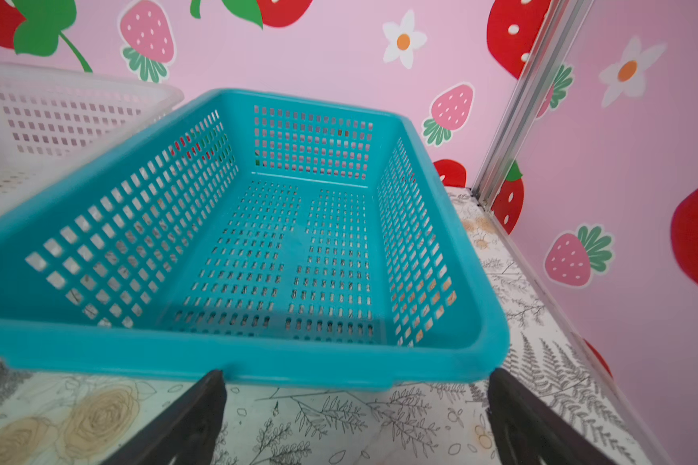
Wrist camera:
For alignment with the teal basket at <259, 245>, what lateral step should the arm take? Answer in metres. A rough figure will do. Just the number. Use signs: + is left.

0.11

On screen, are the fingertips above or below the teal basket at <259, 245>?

below

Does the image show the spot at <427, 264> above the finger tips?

yes

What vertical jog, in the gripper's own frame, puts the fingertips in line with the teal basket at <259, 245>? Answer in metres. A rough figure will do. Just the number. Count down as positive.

0.05

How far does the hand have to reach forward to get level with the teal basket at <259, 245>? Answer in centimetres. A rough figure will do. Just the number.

20

